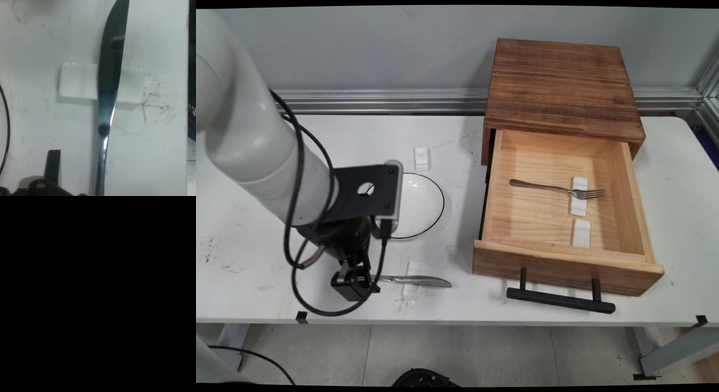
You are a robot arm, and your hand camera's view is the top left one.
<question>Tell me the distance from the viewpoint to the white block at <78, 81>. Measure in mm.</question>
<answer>301 millimetres</answer>
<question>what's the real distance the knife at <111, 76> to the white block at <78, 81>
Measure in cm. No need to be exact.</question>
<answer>3 centimetres</answer>
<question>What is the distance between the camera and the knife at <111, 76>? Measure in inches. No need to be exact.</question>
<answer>12 inches</answer>
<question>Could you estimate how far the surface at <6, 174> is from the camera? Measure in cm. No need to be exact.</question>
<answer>32 centimetres</answer>
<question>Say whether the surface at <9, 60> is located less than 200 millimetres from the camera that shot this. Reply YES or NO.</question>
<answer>NO</answer>
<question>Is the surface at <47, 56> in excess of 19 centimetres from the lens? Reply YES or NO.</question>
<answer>YES</answer>
